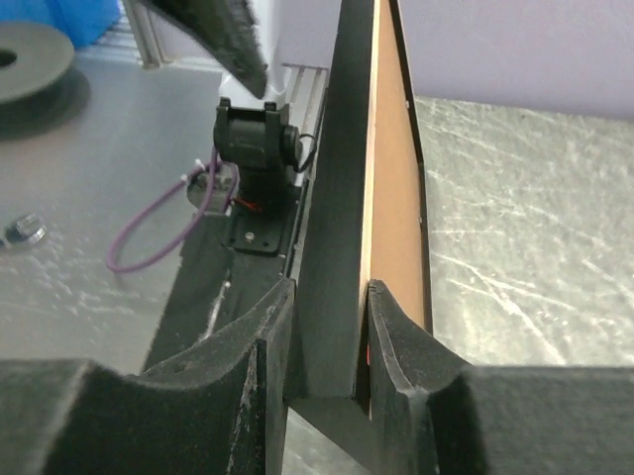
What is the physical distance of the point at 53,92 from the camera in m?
0.69

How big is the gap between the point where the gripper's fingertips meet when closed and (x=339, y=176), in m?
0.04

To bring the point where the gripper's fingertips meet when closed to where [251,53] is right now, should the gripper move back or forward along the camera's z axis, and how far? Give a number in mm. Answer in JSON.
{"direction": "back", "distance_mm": 28}

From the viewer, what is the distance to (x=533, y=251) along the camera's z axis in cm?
53.3

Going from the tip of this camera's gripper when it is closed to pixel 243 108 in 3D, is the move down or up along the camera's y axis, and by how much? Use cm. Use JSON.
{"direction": "up", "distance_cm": 15.3}

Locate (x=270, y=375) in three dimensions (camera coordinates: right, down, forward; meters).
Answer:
(-0.010, 0.031, 0.097)

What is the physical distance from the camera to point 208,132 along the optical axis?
2.136 ft

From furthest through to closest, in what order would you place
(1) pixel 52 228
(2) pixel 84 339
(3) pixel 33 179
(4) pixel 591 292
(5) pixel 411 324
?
(3) pixel 33 179 > (1) pixel 52 228 > (4) pixel 591 292 > (2) pixel 84 339 > (5) pixel 411 324

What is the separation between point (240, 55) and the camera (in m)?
0.12

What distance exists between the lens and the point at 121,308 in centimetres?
48.0

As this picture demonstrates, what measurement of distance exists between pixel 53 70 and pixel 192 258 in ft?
1.18

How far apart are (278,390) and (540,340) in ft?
1.46

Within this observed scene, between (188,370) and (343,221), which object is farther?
(343,221)

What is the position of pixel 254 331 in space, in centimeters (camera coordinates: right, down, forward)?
(-1.4, 2.1, 9.8)

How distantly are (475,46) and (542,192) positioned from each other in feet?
0.86

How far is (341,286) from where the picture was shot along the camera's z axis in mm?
133

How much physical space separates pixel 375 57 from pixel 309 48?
0.58 meters

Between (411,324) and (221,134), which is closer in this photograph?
(411,324)

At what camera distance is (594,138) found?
0.67 m

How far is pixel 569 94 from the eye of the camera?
2.307ft

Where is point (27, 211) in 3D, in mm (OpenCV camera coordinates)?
(-360, -33, 558)

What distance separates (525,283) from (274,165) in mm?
331

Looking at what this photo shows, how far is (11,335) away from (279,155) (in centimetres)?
33.4

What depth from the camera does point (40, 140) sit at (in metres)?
0.64

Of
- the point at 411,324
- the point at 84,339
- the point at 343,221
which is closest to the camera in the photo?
the point at 411,324

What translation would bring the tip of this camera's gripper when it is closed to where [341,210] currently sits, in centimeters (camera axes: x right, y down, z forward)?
(0.3, -2.8, 0.3)
